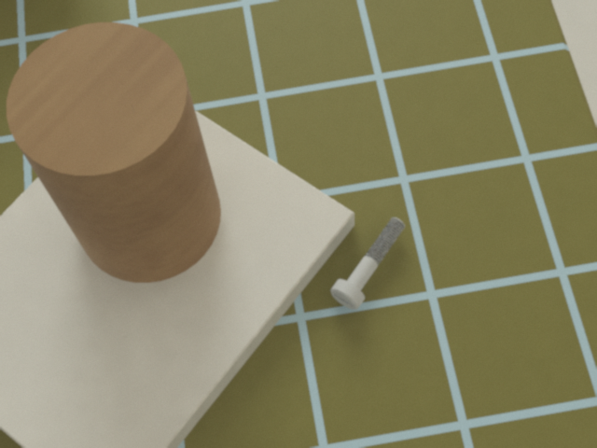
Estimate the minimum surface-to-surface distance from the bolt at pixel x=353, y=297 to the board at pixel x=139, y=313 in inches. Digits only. 0.3
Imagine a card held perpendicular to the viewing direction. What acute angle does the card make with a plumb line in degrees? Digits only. 64
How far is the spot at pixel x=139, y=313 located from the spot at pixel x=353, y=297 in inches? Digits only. 2.4
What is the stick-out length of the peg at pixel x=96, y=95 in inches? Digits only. 2.6
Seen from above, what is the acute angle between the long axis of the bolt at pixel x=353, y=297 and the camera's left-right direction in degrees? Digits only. 55
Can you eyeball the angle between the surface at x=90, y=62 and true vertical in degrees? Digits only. 90
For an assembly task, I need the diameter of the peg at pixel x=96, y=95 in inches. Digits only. 1.7
